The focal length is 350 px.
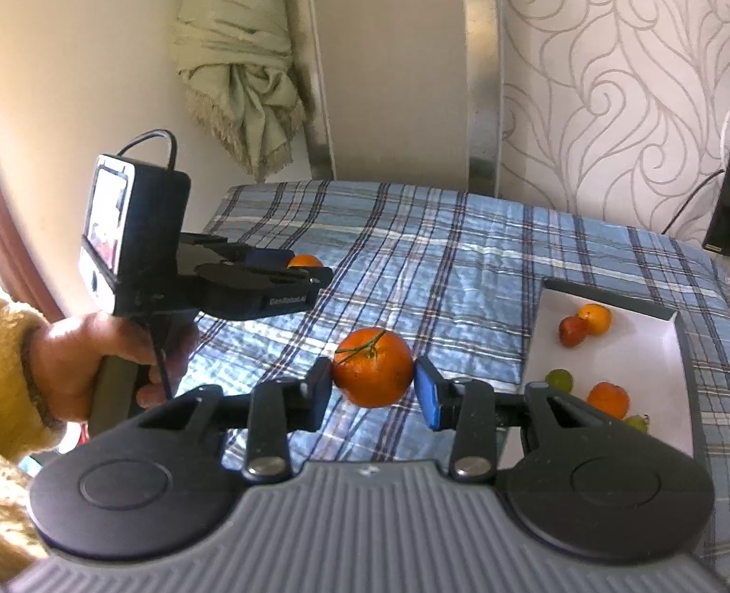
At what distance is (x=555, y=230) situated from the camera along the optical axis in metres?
0.467

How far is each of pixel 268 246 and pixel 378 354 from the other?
0.418 meters

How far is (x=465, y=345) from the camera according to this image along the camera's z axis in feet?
1.091

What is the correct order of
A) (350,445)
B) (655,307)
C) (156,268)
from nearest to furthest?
(156,268)
(350,445)
(655,307)

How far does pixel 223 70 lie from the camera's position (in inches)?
19.35

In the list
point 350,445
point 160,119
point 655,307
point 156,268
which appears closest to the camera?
point 156,268

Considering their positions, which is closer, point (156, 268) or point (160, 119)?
point (156, 268)

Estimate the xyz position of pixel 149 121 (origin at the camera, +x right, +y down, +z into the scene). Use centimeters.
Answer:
(-40.1, -31.5, 49.9)

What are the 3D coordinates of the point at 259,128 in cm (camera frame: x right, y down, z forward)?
(-19.9, -31.1, 58.3)

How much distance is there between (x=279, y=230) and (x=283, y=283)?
36.2cm

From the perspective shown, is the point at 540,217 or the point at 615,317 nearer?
the point at 615,317

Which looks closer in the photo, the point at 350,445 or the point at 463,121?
the point at 350,445

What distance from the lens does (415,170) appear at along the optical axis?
64.2 cm

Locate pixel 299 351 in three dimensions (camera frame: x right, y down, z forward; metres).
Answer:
(-0.067, 0.056, 0.352)

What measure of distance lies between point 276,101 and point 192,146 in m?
0.192

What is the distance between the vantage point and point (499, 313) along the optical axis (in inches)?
14.17

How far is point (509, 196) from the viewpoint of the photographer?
2.128 ft

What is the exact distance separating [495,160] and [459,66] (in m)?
0.179

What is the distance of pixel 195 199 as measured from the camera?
642 mm

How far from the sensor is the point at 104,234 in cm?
13.7

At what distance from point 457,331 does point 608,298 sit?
0.172 metres

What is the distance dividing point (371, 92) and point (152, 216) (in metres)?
0.567

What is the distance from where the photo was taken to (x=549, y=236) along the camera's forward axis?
46.2 centimetres
